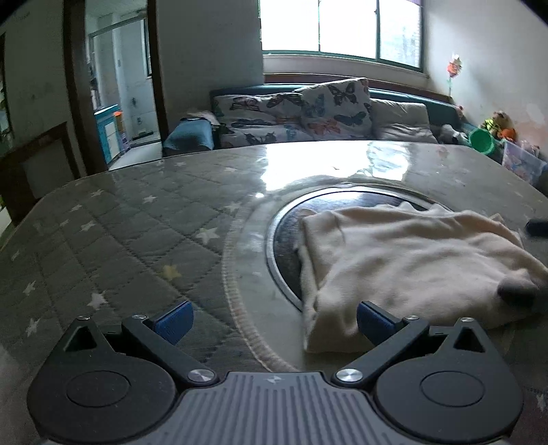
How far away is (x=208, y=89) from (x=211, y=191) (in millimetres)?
1719

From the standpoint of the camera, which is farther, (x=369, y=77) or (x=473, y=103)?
(x=369, y=77)

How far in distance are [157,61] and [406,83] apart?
2559 mm

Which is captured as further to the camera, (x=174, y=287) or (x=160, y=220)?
(x=160, y=220)

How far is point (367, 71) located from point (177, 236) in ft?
9.230

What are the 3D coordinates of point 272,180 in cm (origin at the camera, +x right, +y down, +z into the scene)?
(-0.4, -8.9, 36.4)

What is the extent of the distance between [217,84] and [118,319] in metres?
1.922

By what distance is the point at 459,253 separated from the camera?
206 millimetres

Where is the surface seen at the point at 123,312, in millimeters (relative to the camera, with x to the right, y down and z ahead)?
(-128, 60, 182)

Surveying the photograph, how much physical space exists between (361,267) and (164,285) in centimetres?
16.6

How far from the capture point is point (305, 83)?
5.898 feet

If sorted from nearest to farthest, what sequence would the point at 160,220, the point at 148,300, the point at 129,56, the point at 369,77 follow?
the point at 148,300 → the point at 160,220 → the point at 369,77 → the point at 129,56

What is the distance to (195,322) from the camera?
178 millimetres

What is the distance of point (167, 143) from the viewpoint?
1074mm

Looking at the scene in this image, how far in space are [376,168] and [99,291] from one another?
1.425 feet

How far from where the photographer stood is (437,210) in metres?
0.264

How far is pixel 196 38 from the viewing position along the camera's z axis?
53.14 inches

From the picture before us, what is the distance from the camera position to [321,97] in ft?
5.137

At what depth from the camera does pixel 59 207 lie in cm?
34.6

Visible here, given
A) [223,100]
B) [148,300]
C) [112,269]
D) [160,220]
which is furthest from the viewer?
[223,100]

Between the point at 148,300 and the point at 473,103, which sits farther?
the point at 473,103

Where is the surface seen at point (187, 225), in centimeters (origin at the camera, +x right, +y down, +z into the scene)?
(-10.0, -1.8, 27.9)

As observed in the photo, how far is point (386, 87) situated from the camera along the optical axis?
1907mm
